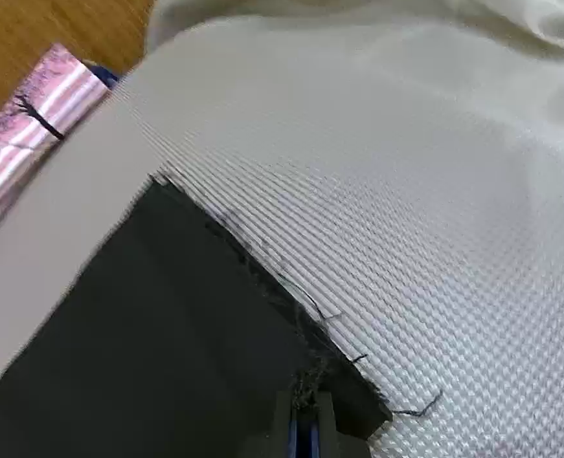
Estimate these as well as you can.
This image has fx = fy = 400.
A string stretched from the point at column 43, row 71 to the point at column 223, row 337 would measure 47.4cm.
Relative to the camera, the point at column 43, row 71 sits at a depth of 42.8cm.
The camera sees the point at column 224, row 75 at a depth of 31.2cm.
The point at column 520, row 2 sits 28.6cm from the camera.
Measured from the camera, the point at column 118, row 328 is 18.9cm away.
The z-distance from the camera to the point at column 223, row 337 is 15.5cm.
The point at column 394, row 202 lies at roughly 16.0cm from the camera.
